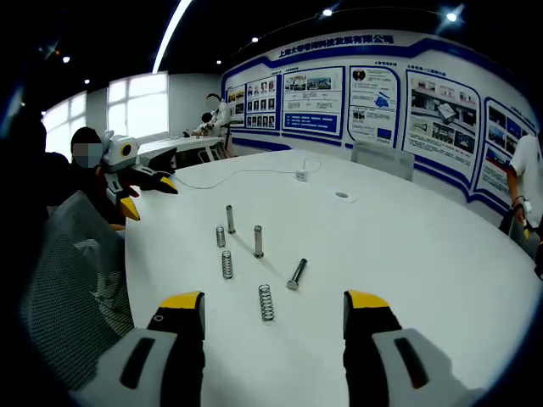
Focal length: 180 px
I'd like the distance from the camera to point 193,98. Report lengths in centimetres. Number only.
351.0
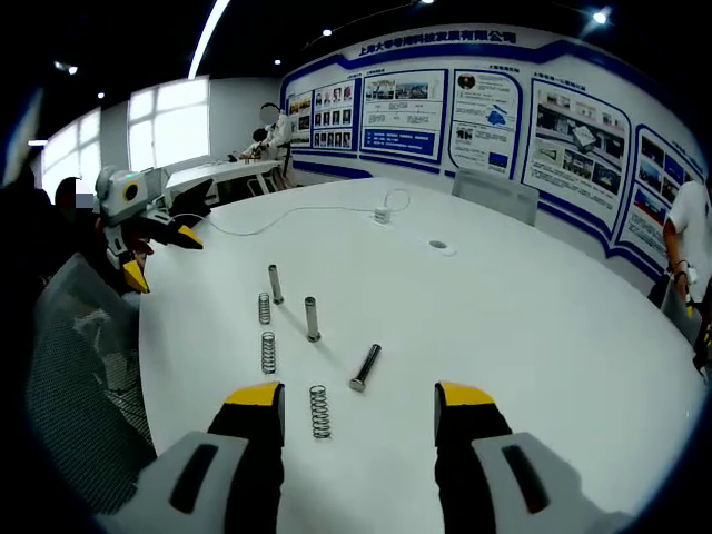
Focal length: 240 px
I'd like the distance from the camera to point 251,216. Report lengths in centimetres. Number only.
62.3
